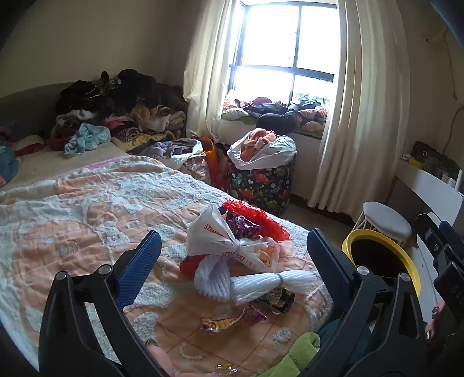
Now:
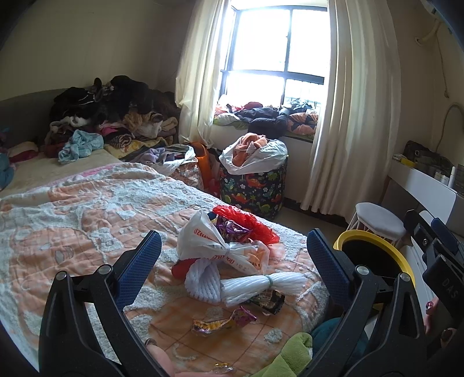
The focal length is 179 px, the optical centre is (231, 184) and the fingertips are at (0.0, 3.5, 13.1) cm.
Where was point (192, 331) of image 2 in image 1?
[199, 330]
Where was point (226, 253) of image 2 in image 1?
[237, 250]
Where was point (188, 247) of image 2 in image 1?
[197, 243]
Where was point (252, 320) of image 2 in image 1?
[261, 319]
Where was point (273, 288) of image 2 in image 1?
[282, 287]
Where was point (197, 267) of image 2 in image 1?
[206, 264]
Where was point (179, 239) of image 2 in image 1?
[189, 235]
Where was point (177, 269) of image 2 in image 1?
[185, 265]
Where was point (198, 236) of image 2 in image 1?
[208, 231]
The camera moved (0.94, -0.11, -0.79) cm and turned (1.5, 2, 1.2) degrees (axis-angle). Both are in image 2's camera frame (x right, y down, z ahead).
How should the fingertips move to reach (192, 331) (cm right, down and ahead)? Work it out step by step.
Same point in image 1: (199, 330)
Lens distortion: too large to triangulate
Estimated depth ≈ 16.3 cm
Right of the camera ≈ -5.0 cm
Down from the camera ≈ 18.4 cm
From the fingertips = (right, down, depth) - fingertips = (-5.0, 18.4, 16.3) - (0.0, 3.5, 13.1) = (-5.0, 14.9, 3.2) cm
If I closed now, would that point be between the fingertips? no
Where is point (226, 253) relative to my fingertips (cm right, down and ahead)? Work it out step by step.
Same point in image 1: (237, 250)
Lens distortion: small
With the camera's turn undone = (237, 250) rotated by (-1.5, -2, -1.2) degrees = (232, 255)
Disparity in x = 232 - 226 = 6 px, too small to triangulate
Estimated depth ≈ 27.2 cm
Right of the camera ≈ -0.8 cm
Down from the camera ≈ 11.1 cm
From the fingertips = (right, down, depth) - fingertips = (-0.8, 11.1, 27.2) - (0.0, 3.5, 13.1) = (-0.8, 7.6, 14.1) cm
If I closed now, would that point be between the fingertips? no
